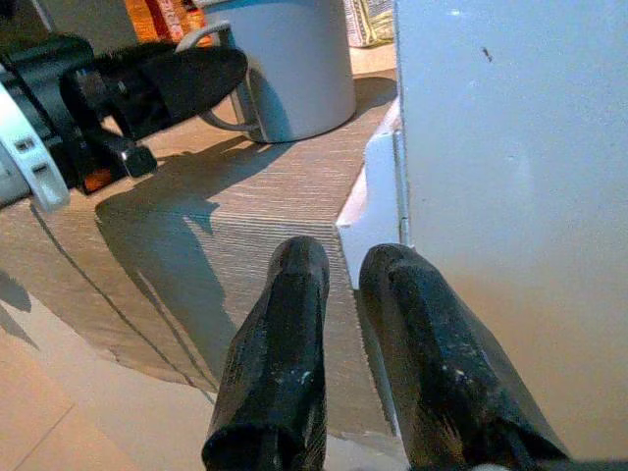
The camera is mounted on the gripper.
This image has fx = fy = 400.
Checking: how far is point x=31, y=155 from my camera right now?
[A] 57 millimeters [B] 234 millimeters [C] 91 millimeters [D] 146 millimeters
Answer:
D
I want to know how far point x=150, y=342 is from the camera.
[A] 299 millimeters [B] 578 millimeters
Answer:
A
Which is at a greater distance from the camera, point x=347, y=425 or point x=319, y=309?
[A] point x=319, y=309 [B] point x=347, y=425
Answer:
B
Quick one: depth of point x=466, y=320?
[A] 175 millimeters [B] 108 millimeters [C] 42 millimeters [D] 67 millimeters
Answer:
D
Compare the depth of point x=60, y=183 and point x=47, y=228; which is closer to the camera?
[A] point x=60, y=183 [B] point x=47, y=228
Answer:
A
